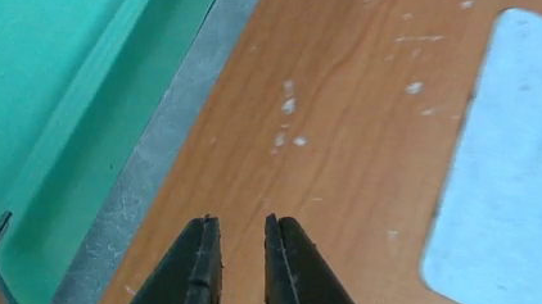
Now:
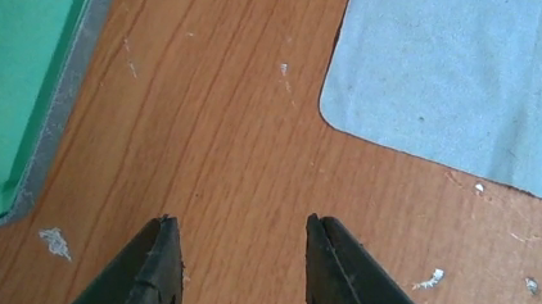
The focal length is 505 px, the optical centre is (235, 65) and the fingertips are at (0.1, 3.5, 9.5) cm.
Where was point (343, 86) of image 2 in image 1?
[440, 254]
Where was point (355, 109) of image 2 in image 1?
[449, 275]
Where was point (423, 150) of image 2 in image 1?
out of view
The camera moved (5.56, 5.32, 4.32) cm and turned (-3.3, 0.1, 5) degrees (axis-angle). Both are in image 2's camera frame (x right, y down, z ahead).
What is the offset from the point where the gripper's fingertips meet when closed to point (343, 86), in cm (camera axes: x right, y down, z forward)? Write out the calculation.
In image 1: (440, 254)
Lens distortion: small
Corrected for the turn = (440, 254) rotated by (3.3, -0.1, -5) degrees = (449, 203)
Disparity in y = 203 − 86 = 117 px
Pixels from centre = 203 − 65 = 138 px
Depth = (focal length × move down − pixels from centre × move ahead) / disparity = (505 × 5.32 − 138 × 4.32) / 117 = (2686.6 − 596.16) / 117 = 2090.44 / 117 = 17.9 cm
Right of the camera = (x − centre x) × depth / focal length = (343 − 235) × 17.9 / 505 = 3.8 cm
Down from the camera = (y − centre y) × depth / focal length = (86 − 65) × 17.9 / 505 = 0.7 cm
From the fingertips = (right, down, depth) − fingertips = (3.8, 0.7, 17.9) − (0.1, 3.5, 9.5) = (3.7, -2.8, 8.4) cm
Between the fingers? no
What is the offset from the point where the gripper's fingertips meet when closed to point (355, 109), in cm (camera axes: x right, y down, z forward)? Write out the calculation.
In image 1: (449, 275)
Lens distortion: small
Corrected for the turn = (449, 275) rotated by (3.3, -0.1, -5) degrees = (459, 223)
Disparity in y = 223 − 109 = 114 px
Pixels from centre = 223 − 65 = 158 px
Depth = (focal length × move down − pixels from centre × move ahead) / disparity = (505 × 5.32 − 158 × 4.32) / 114 = (2686.6 − 682.56) / 114 = 2004.04 / 114 = 17.6 cm
Right of the camera = (x − centre x) × depth / focal length = (355 − 235) × 17.6 / 505 = 4.2 cm
Down from the camera = (y − centre y) × depth / focal length = (109 − 65) × 17.6 / 505 = 1.5 cm
From the fingertips = (right, down, depth) − fingertips = (4.2, 1.5, 17.6) − (0.1, 3.5, 9.5) = (4.1, -2.0, 8.1) cm
Between the fingers? no
